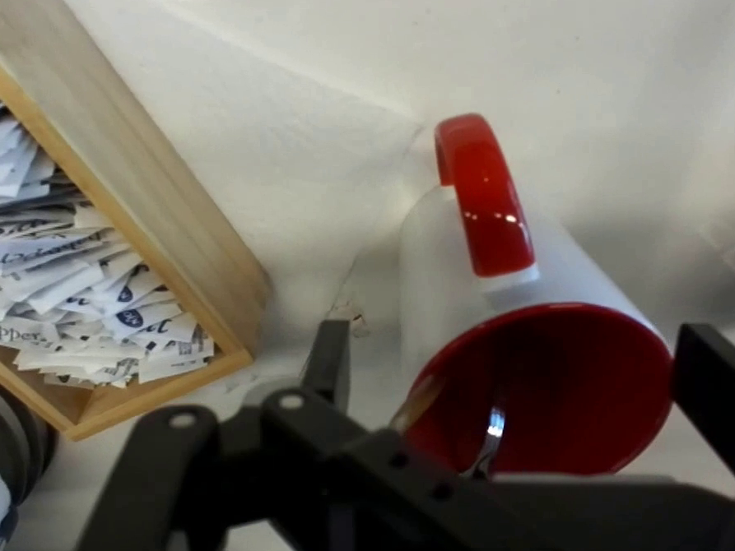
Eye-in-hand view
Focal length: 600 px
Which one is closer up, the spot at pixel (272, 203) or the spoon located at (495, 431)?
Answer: spoon located at (495, 431)
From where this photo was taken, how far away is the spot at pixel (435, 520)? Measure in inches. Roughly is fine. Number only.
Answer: 3
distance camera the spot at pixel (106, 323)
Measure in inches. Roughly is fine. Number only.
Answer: 9
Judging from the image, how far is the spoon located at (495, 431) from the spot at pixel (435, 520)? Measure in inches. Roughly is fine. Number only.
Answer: 5
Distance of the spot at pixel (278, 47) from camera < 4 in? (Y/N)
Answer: N
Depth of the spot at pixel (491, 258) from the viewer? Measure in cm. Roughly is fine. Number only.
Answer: 17
